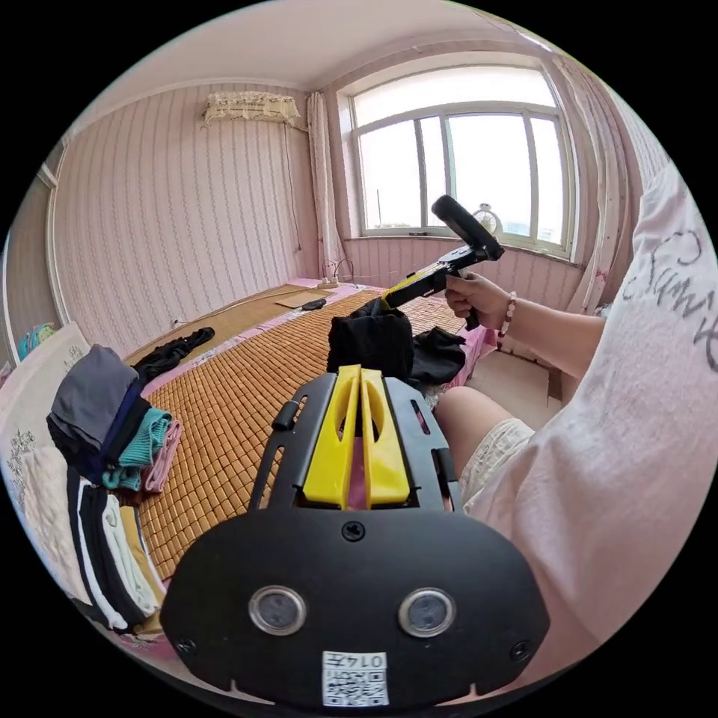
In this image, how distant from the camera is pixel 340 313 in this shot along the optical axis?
126.8cm

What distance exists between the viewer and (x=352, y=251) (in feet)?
7.686

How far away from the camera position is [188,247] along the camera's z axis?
4.598 ft

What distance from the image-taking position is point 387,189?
1.854 metres

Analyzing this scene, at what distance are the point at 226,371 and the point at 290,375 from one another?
0.355 meters

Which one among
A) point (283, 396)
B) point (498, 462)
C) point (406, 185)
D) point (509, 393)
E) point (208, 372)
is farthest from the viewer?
point (406, 185)

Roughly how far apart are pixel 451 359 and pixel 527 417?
2.876ft

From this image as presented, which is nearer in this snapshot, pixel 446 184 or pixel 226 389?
pixel 226 389

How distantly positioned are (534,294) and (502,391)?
0.854 metres

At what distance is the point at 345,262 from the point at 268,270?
94.1 cm

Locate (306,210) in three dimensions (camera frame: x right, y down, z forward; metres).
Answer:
(-0.689, -1.917, 2.124)

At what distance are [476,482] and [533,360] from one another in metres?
1.850

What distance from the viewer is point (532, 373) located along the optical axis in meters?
1.426

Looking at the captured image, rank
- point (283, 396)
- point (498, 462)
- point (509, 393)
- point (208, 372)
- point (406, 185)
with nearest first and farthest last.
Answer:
point (498, 462)
point (283, 396)
point (208, 372)
point (509, 393)
point (406, 185)

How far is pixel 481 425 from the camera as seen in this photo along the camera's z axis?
1.328ft

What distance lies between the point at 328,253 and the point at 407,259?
970 millimetres

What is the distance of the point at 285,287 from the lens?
6.850ft

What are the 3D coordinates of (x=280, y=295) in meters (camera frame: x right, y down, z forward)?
(-0.771, -0.676, 1.844)

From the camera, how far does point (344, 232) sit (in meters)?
2.270

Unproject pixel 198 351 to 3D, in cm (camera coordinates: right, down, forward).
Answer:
(-100.5, -9.0, 106.3)

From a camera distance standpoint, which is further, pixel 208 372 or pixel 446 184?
pixel 446 184

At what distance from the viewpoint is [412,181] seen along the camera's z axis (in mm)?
1635

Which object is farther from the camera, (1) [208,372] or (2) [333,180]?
(2) [333,180]
